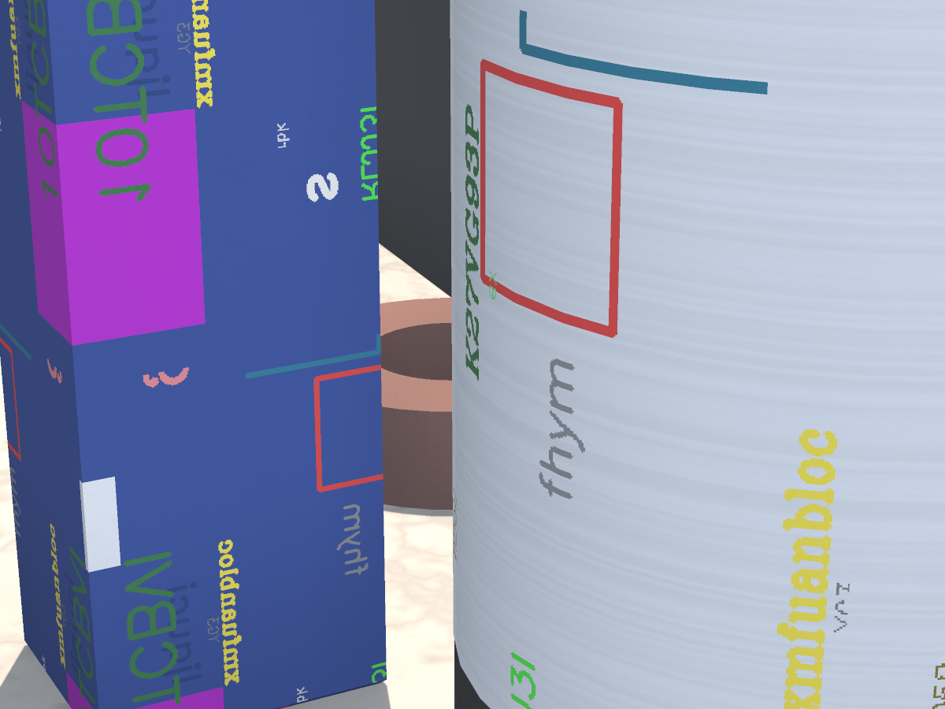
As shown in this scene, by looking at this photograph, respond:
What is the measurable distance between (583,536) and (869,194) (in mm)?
47

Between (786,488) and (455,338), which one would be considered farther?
(455,338)

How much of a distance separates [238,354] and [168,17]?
0.048 metres

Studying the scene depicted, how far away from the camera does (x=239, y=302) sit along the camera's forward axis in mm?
281

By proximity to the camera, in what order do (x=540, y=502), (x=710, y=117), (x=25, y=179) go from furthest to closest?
(x=25, y=179) > (x=540, y=502) > (x=710, y=117)

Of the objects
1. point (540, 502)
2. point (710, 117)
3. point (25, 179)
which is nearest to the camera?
point (710, 117)

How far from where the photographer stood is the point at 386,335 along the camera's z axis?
404 mm

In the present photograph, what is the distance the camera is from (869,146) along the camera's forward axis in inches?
7.05

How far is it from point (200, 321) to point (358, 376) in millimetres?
26

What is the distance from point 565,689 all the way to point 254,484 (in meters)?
0.089

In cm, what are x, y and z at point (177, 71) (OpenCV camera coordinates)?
(-3.8, -3.7, 26.7)

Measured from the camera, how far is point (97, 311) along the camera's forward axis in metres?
0.272

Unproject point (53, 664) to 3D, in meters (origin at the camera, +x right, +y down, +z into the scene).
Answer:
(-0.063, 0.046, 0.310)

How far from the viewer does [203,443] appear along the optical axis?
285 millimetres

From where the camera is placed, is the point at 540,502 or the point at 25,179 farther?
the point at 25,179

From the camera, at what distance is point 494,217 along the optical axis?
0.677 ft

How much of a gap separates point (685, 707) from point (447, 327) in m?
0.212

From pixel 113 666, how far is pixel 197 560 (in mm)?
19

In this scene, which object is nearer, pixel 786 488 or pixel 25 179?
pixel 786 488

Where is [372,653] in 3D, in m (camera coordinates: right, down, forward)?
(-0.015, 0.045, 0.309)

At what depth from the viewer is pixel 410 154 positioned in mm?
496

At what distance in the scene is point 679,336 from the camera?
0.627ft

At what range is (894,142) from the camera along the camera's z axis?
17.9 centimetres
